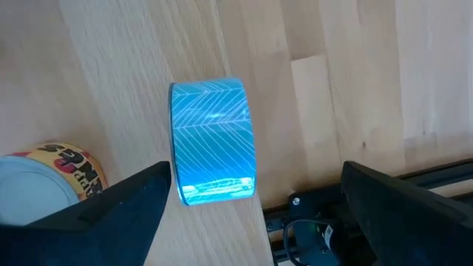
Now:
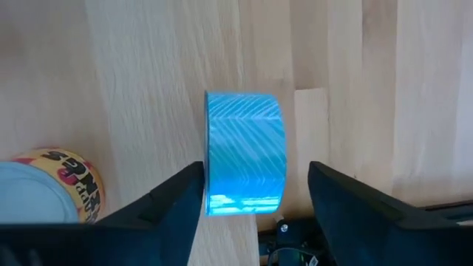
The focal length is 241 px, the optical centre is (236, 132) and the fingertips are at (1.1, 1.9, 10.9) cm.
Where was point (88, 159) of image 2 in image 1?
[85, 148]
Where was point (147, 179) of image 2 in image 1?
[145, 161]
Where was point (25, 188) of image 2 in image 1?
[26, 181]
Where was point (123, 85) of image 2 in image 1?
[107, 72]
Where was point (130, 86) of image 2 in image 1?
[114, 73]
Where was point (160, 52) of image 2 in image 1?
[138, 36]
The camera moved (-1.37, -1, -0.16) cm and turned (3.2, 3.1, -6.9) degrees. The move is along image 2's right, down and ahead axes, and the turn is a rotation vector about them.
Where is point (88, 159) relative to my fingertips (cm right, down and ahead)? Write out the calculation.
In image 1: (85, 148)
Lens distortion: small
Corrected for the turn = (85, 148) rotated by (-3.2, -3.1, 6.9) degrees = (64, 143)
Parallax in x = 64 − 88 = -24 px
Pixels from centre = 64 − 236 = -172 px
Depth = (focal length × move right − pixels from centre × move ahead) ÷ parallax = (241 × (-1.37) − (-172) × (-0.16)) ÷ (-24) = (-330.17 − 27.52) ÷ (-24) = -357.69 ÷ (-24) = 14.9 cm
Right of the camera ≈ -9.3 cm
Down from the camera ≈ 1.7 cm
From the fingertips = (right, down, depth) − fingertips = (-9.3, 1.7, 14.9) − (1.1, 1.9, 10.9) = (-10.4, -0.2, 4.0) cm
Between the fingers? no
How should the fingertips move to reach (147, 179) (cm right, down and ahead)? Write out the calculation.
In image 1: (145, 161)
Lens distortion: small
Corrected for the turn = (145, 161) rotated by (-3.2, -3.1, 6.9) degrees = (125, 163)
Parallax in x = 125 − 147 = -22 px
Pixels from centre = 125 − 236 = -111 px
Depth = (focal length × move right − pixels from centre × move ahead) ÷ parallax = (241 × (-1.37) − (-111) × (-0.16)) ÷ (-22) = (-330.17 − 17.76) ÷ (-22) = -347.93 ÷ (-22) = 15.8 cm
Right of the camera = (x − centre x) × depth ÷ focal length = (147 − 236) × 15.8 ÷ 241 = -5.8 cm
Down from the camera = (y − centre y) × depth ÷ focal length = (179 − 132) × 15.8 ÷ 241 = 3.1 cm
From the fingertips = (right, down, depth) − fingertips = (-5.8, 3.1, 15.8) − (1.1, 1.9, 10.9) = (-6.9, 1.2, 4.9) cm
Between the fingers? no
